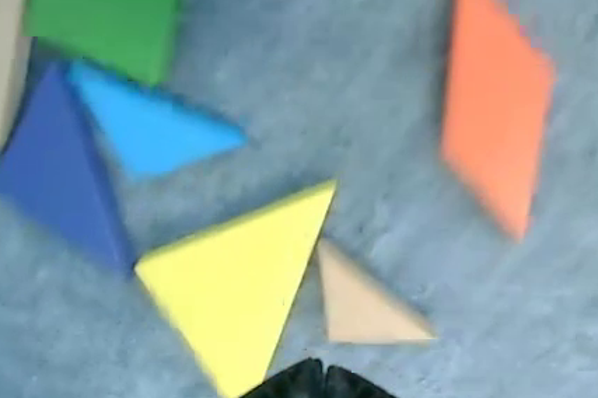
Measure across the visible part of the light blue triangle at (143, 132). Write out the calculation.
Real span ≈ 2.5 cm
Opposite edges: (126, 170), (162, 92)
Span in the image = √((162 − 126)² + (170 − 92)²) = 86 px
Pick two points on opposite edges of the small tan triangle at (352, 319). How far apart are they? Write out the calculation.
Real span ≈ 2.5 cm
Opposite edges: (334, 343), (382, 284)
Span in the image = √((382 − 334)² + (343 − 284)²) = 76 px
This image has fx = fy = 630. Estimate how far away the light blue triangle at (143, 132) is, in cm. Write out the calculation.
Distance = focal length × real span ÷ span in the image = 630 × 2.5 ÷ 86 = 18.3 cm
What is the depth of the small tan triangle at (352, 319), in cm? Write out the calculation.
Distance = focal length × real span ÷ span in the image = 630 × 2.5 ÷ 76 = 20.7 cm
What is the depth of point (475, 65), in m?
0.16
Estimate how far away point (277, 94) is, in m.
0.18
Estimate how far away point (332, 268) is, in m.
0.19
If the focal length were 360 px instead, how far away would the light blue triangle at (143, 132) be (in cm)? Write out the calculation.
Distance = focal length × real span ÷ span in the image = 360 × 2.5 ÷ 86 = 10.5 cm
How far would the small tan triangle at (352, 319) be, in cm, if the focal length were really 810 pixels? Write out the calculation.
Distance = focal length × real span ÷ span in the image = 810 × 2.5 ÷ 76 = 26.6 cm
